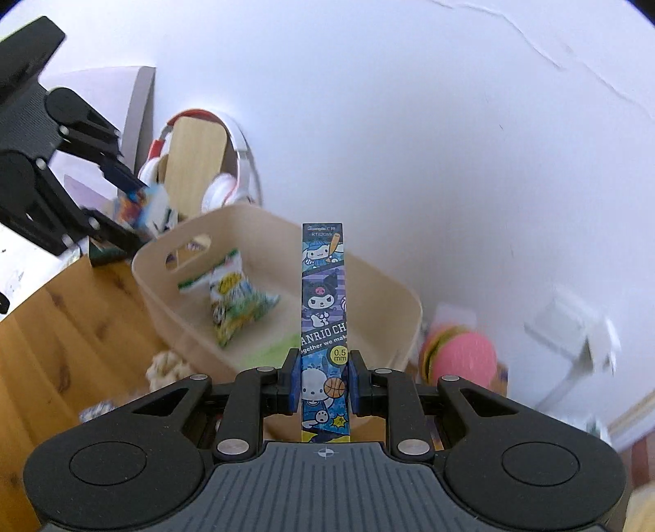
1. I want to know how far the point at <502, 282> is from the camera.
Around 38.5 cm.
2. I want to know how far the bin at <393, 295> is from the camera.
Around 36.9 cm.
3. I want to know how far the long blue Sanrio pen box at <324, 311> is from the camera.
Around 12.8 cm.
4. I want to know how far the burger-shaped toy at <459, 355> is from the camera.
Around 31.9 cm.
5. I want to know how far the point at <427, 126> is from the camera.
Around 32.7 cm.
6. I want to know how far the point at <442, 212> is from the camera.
Around 37.8 cm.
